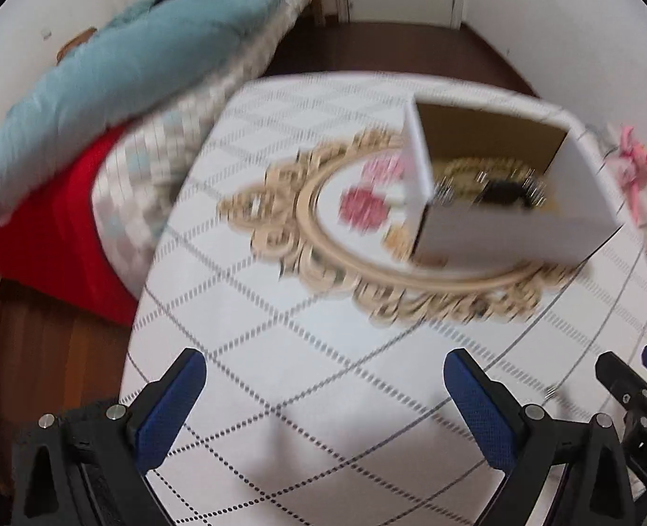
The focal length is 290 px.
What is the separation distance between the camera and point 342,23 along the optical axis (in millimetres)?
1543

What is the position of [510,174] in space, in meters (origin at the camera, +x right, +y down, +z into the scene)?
(0.185, -0.088, 0.234)

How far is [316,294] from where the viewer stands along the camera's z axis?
8.22 inches

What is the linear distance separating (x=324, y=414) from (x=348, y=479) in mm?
49

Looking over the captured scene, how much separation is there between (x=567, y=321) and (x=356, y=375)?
18.2 cm

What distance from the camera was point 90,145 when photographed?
256 millimetres

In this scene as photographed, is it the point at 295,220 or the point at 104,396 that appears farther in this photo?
the point at 104,396

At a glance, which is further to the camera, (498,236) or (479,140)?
(479,140)

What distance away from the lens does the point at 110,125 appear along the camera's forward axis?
0.27 metres

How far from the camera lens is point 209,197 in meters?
0.26

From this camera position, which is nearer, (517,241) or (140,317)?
(517,241)

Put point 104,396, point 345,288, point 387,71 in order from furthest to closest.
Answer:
point 387,71 → point 104,396 → point 345,288

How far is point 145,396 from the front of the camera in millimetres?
70

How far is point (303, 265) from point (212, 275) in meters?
0.08

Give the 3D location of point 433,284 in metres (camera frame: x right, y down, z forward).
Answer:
(0.081, 0.016, 0.202)

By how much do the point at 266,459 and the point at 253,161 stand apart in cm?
26.8

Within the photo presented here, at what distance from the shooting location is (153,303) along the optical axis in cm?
21.8

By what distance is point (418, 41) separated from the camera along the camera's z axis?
1315mm

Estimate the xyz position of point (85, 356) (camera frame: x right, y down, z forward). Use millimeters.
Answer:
(-774, 300, 665)

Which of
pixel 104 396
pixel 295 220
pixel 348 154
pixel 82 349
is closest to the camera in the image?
pixel 295 220

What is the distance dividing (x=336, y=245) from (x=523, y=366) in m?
0.17

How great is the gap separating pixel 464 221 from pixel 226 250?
0.604 feet

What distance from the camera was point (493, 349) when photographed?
0.571ft
